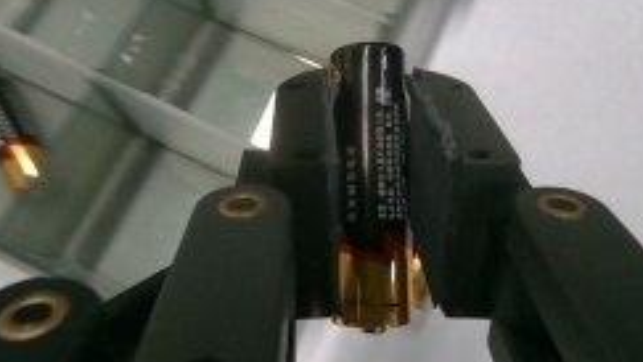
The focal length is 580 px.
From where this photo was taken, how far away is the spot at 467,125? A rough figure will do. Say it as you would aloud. ten centimetres
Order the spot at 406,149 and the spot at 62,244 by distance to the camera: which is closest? the spot at 406,149
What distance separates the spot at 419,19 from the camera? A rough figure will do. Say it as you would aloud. twenty centimetres
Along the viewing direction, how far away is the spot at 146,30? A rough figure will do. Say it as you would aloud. seventeen centimetres
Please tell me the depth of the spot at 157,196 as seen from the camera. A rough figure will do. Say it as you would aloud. eighteen centimetres
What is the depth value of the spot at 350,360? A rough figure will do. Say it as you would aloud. seventeen centimetres
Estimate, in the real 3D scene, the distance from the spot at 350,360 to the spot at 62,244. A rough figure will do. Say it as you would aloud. nine centimetres
